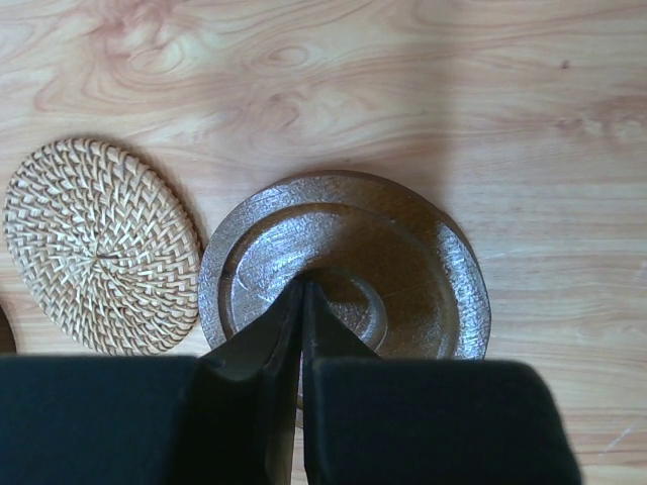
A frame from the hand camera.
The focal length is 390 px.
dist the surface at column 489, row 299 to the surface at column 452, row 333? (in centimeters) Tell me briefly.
Around 1.8 centimeters.
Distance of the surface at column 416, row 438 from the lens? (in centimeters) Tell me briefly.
Roughly 2.9 centimeters.
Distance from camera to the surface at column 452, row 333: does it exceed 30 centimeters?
No.
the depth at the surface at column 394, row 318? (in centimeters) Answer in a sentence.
The camera is 14.7 centimeters from the surface at column 394, row 318.
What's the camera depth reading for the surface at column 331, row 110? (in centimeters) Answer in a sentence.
The surface at column 331, row 110 sits about 13.2 centimeters away.
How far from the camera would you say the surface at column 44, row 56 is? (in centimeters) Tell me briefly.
Close to 15.0 centimeters.
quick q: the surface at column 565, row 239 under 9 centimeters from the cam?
No.
